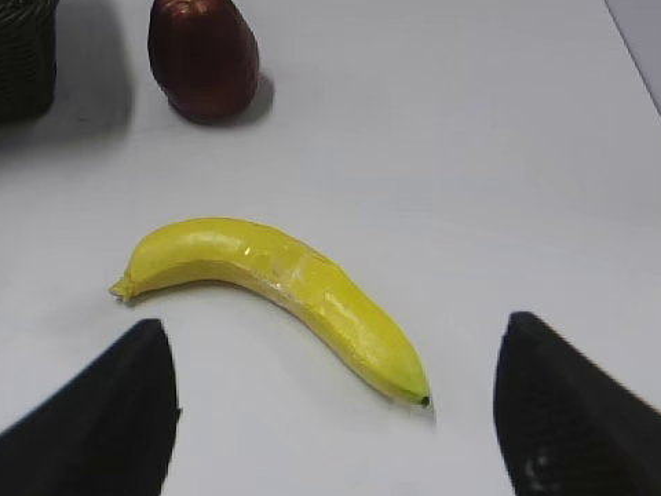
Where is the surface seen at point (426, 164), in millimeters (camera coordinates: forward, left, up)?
(434, -62, 54)

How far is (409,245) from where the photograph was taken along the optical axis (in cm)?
39.8

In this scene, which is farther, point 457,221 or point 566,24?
point 566,24

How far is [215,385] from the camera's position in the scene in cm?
34.7

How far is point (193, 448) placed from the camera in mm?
329

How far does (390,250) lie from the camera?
39.6 centimetres

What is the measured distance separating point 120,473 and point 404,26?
47.1cm

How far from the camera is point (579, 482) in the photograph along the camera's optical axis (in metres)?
0.087

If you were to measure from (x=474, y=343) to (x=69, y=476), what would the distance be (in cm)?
30.3

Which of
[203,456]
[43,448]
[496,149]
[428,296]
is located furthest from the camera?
[496,149]

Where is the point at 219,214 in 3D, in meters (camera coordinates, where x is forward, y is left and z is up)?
(0.409, 0.067, 0.020)

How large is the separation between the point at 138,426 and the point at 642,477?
0.226ft

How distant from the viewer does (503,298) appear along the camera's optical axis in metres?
0.378

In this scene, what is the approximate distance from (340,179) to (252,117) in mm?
80

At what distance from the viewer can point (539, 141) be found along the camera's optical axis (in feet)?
1.469

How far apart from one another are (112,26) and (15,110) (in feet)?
0.362

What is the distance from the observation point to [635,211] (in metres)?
0.414

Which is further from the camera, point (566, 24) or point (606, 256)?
point (566, 24)

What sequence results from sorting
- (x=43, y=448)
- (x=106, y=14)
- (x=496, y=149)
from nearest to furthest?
(x=43, y=448) → (x=496, y=149) → (x=106, y=14)

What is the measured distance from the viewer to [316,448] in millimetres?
329

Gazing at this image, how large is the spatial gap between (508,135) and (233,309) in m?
0.219

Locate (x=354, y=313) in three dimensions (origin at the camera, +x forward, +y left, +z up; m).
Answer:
(0.336, -0.012, -0.033)
